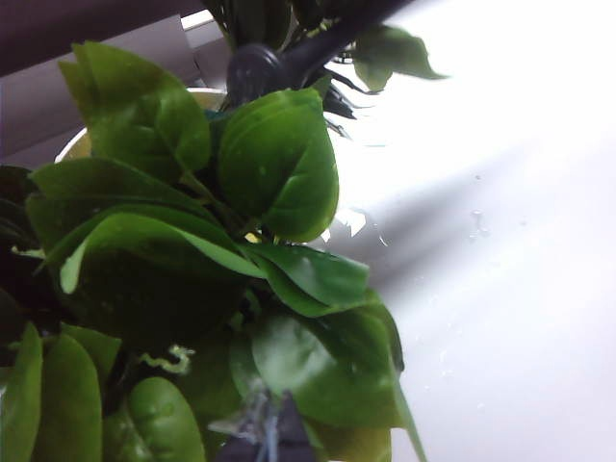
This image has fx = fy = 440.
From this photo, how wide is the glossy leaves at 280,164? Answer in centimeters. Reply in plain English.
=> The estimated width of the glossy leaves at 280,164 is 4.2cm.
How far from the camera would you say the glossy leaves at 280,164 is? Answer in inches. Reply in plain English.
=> The glossy leaves at 280,164 appears at a camera distance of 5.9in.
